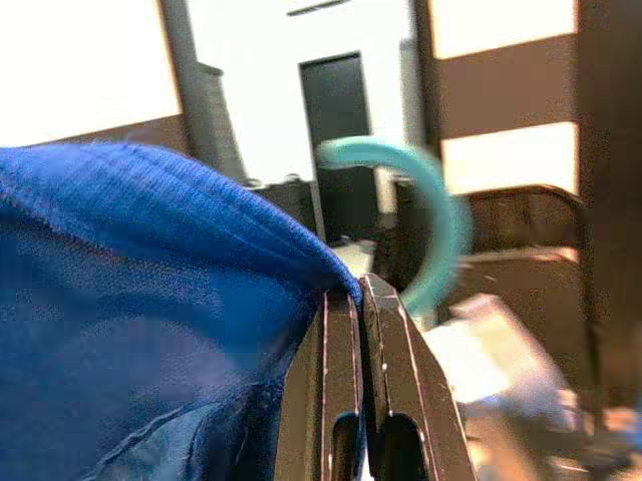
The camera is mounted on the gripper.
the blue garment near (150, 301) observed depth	10.2 centimetres
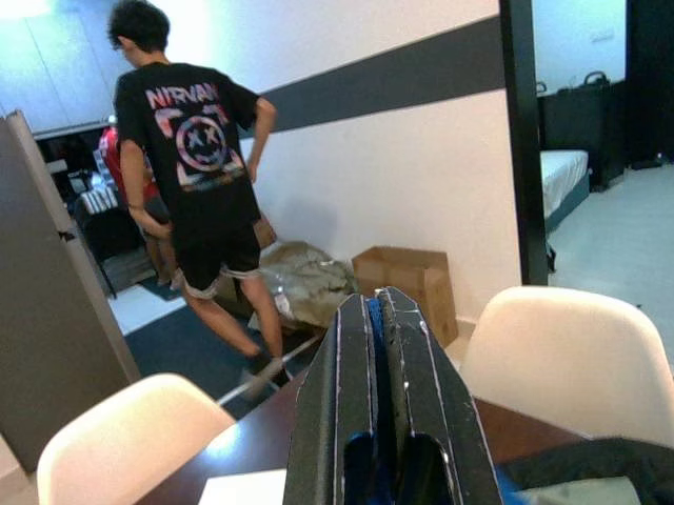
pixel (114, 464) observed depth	69.8 centimetres
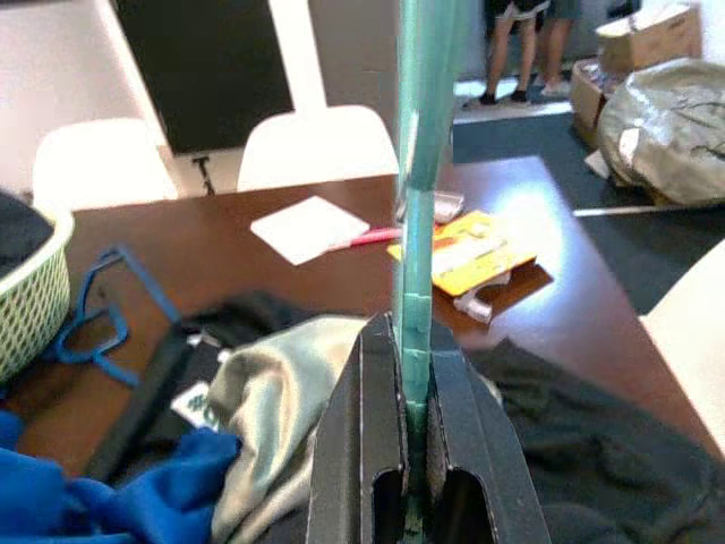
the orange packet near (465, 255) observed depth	44.0 centimetres
